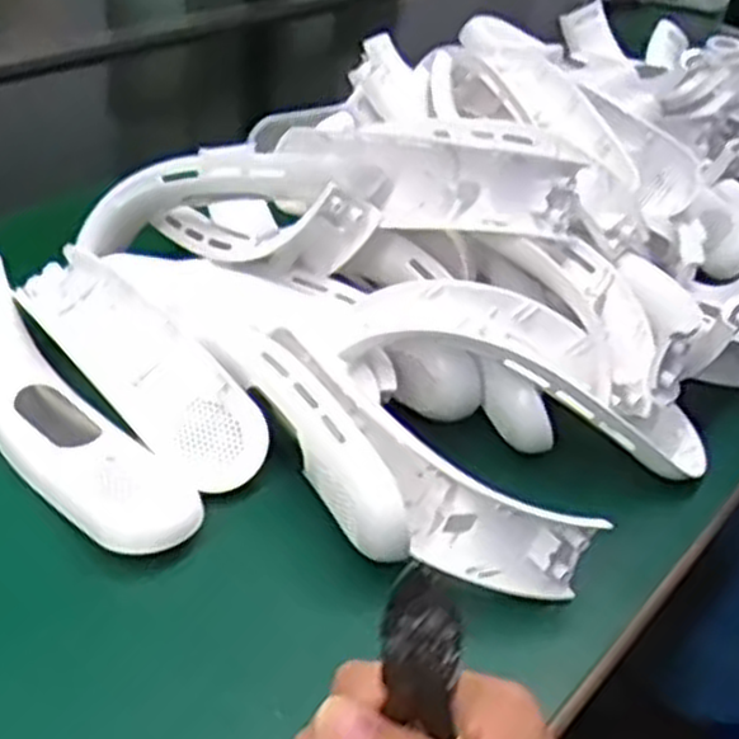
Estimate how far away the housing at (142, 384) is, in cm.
50.6
